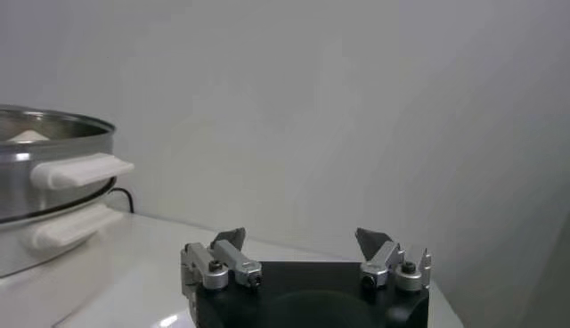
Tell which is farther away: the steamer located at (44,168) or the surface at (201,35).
The surface at (201,35)
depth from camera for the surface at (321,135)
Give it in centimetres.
56.1 centimetres
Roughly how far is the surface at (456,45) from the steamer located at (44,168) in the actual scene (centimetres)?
59.6 centimetres
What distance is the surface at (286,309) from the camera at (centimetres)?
12.7 centimetres
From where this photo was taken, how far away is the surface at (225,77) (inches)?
22.5 inches
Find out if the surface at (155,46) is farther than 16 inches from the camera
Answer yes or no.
Yes
